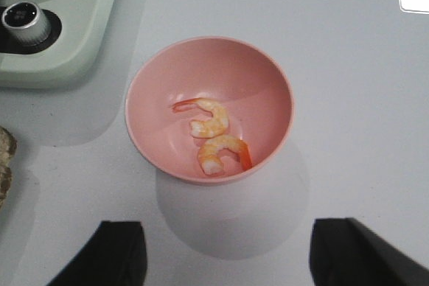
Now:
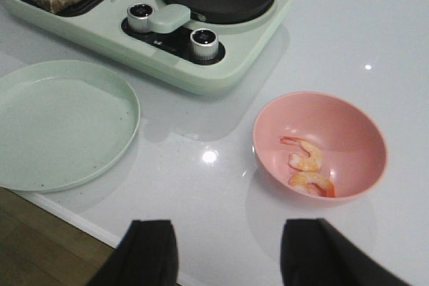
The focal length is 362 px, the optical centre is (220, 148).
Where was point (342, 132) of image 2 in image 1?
[238, 75]
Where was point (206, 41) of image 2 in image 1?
[25, 21]
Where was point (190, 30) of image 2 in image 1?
[3, 9]
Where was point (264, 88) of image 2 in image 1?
[136, 46]
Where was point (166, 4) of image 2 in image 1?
out of view
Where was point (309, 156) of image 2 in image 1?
[211, 117]
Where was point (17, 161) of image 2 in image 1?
out of view
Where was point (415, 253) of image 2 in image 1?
[353, 183]
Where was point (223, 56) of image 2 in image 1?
[60, 29]
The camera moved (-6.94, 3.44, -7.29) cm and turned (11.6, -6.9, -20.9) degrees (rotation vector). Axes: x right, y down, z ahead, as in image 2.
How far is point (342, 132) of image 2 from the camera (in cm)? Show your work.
Match in image 1: (238, 75)
Lens distortion: small
Corrected for the turn = (238, 75) rotated by (-11.6, 6.9, 20.9) degrees = (292, 166)
Shift in x = 292 - 342 = -50 px
Pixels from centre = 292 - 220 = 72 px
Depth = (focal length · move right - pixels from centre · move ahead) / shift = (362 · (-6.94) - 72 · (-7.29)) / (-50) = (-2512.28 - (-524.88)) / (-50) = -1987.4 / (-50) = 39.7 cm
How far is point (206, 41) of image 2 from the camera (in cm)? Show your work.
Match in image 1: (25, 21)
Lens distortion: small
Corrected for the turn = (25, 21) rotated by (-11.6, 6.9, 20.9) degrees = (126, 55)
Shift in x = 126 - 206 = -80 px
Pixels from centre = 126 - 220 = -94 px
Depth = (focal length · move right - pixels from centre · move ahead) / shift = (362 · (-6.94) - (-94) · (-7.29)) / (-80) = (-2512.28 - 685.26) / (-80) = -3197.54 / (-80) = 40.0 cm
